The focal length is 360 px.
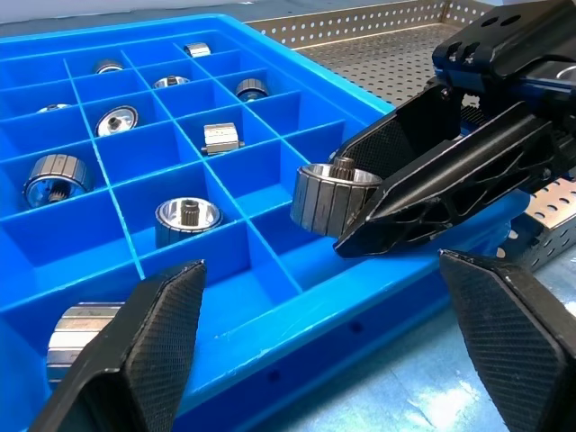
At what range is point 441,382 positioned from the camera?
151 mm

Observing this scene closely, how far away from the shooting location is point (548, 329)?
0.063 metres

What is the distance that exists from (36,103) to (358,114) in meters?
0.215

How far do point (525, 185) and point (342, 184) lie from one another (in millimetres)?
60

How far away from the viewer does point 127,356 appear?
0.061m

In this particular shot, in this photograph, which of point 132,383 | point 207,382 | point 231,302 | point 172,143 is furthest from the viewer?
point 172,143

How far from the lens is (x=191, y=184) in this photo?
0.200m

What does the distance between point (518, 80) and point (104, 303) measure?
0.166 meters

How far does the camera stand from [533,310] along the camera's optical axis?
0.067 m

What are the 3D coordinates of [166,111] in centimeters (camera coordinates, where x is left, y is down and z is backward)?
(7.8, -7.0, -22.7)

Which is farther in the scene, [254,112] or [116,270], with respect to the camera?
[254,112]

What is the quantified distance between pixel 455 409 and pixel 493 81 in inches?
5.04

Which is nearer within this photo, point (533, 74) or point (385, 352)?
point (533, 74)

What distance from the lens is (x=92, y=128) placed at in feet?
0.747

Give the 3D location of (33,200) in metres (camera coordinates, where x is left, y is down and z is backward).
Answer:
(0.139, -0.011, -0.191)

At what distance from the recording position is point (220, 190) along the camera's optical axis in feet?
0.606

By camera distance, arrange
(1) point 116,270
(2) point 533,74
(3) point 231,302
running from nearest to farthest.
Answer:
(2) point 533,74, (1) point 116,270, (3) point 231,302

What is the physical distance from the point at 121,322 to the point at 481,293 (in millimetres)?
79

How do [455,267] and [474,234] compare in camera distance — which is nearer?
[455,267]

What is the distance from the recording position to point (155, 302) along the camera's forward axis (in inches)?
2.85

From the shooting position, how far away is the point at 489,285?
0.079m

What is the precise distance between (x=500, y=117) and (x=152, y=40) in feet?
0.943

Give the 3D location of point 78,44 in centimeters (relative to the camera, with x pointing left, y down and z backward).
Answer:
(16.4, -13.8, -27.4)
